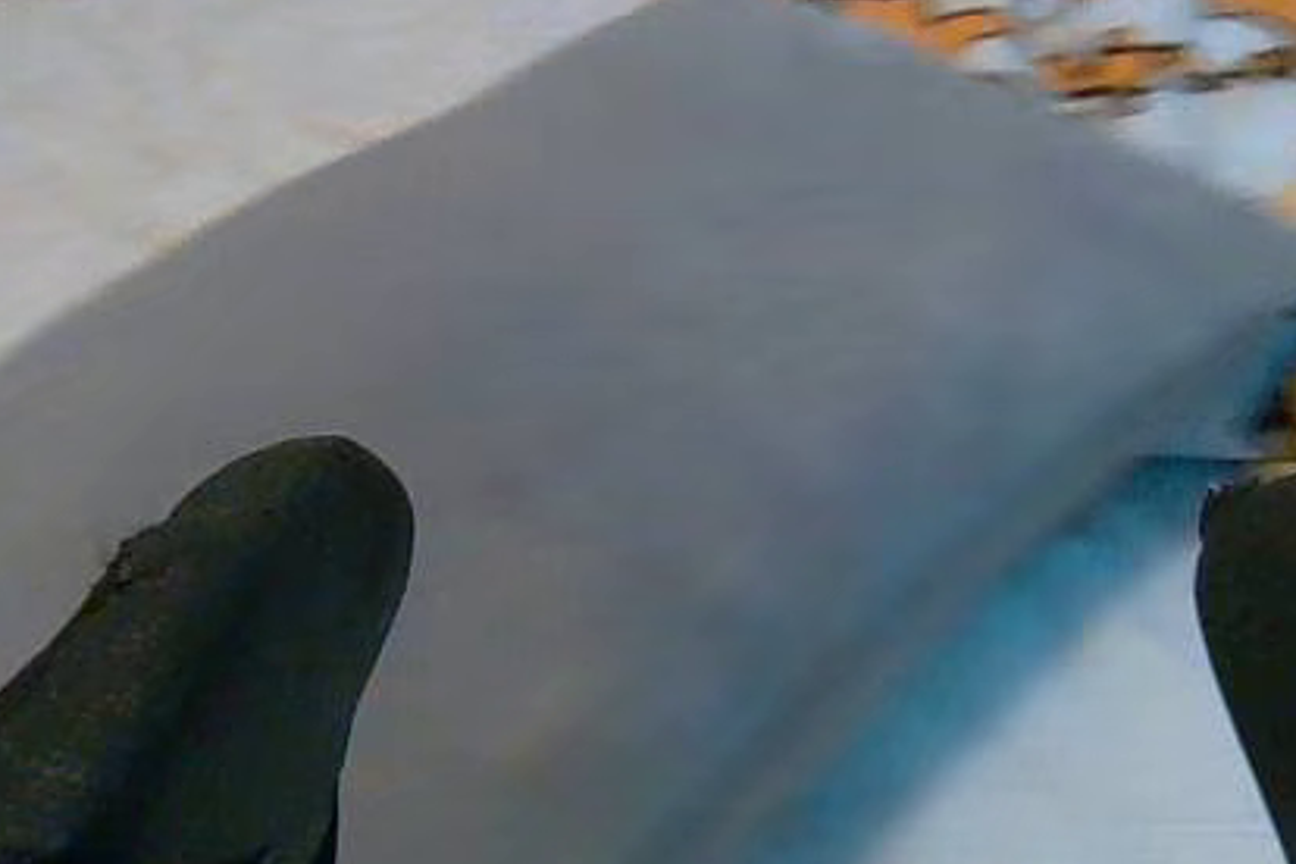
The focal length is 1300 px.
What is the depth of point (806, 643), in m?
0.259
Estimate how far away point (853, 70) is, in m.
0.352
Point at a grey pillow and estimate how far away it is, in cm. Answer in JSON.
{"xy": [749, 324], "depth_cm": 27.8}
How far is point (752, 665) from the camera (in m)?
0.249
